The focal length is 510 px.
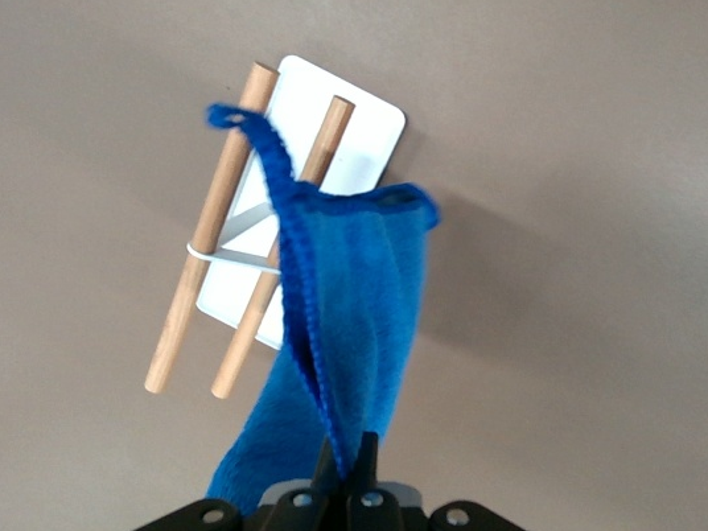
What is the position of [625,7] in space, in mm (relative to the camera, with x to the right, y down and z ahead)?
(191, -182, 355)

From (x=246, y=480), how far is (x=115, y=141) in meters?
0.395

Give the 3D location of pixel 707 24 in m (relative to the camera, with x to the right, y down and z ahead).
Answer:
(0.246, -0.168, 0.348)

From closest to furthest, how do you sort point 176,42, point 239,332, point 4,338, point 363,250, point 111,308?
point 363,250, point 239,332, point 176,42, point 111,308, point 4,338

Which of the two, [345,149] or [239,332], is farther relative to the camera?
[345,149]

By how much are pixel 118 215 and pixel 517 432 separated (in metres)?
0.423

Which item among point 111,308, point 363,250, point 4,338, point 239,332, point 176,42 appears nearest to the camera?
point 363,250

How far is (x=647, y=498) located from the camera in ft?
1.506

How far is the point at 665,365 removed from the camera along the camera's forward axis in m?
0.420

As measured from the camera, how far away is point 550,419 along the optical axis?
1.495 feet

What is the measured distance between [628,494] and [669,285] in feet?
0.692

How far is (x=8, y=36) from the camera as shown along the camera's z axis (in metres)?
0.456

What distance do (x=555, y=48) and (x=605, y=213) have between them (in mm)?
131

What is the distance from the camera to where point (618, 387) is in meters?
0.434

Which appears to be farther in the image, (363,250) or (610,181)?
(610,181)

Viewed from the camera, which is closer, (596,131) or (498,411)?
(596,131)

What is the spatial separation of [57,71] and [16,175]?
0.108 meters

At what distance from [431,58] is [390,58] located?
3.1 cm

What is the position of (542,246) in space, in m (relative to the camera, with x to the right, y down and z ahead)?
(0.155, -0.016, 0.414)

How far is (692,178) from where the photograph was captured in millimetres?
376

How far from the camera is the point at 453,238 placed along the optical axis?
42.7 centimetres

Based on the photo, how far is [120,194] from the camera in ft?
1.569

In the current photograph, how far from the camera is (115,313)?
51.8 centimetres
